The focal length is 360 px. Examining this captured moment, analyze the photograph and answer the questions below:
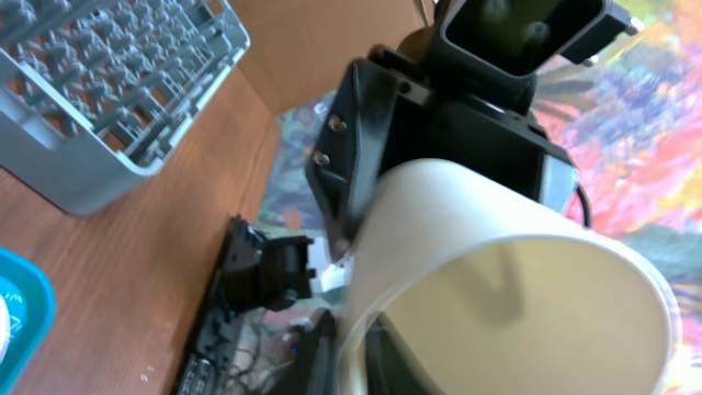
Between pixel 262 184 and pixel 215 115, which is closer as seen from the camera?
pixel 215 115

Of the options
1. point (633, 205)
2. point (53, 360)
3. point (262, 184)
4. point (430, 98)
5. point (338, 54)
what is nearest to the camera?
point (430, 98)

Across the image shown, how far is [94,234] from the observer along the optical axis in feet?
1.304

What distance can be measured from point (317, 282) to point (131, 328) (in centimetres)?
21.5

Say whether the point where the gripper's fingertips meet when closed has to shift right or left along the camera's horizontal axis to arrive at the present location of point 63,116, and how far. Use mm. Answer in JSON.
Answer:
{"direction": "left", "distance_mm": 258}

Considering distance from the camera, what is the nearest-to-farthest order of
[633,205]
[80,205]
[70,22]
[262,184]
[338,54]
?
[80,205] → [70,22] → [262,184] → [338,54] → [633,205]

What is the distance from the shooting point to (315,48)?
2.696 feet

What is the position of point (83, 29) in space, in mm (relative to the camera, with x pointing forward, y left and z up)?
(458, 348, 221)

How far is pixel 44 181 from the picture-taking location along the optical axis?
0.351m

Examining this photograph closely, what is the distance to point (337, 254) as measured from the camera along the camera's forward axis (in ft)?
0.398

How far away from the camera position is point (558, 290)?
10.5 centimetres

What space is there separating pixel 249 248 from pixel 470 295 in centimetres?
53.3

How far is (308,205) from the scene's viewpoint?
1.151 m

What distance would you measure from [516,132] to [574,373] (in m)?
0.100

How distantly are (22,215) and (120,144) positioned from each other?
0.486 feet

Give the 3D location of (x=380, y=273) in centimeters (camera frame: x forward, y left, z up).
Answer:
(8.3, -0.6, -1.7)

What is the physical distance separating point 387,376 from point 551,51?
0.141 m

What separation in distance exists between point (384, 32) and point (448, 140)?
0.720 metres

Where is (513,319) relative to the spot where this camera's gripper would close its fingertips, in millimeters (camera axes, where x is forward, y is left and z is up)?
(22, -54, -6)

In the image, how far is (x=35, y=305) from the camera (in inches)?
12.53

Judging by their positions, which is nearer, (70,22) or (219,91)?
(70,22)

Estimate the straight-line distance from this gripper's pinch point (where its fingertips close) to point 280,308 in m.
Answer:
0.397

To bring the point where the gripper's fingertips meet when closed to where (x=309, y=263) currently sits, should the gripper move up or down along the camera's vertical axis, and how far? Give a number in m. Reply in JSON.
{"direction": "down", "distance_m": 0.049}

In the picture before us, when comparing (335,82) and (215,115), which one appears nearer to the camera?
(215,115)

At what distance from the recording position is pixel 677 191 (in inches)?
39.85

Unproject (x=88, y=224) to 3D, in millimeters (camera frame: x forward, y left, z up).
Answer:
(395, 296, -29)

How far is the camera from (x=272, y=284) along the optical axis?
1.450ft
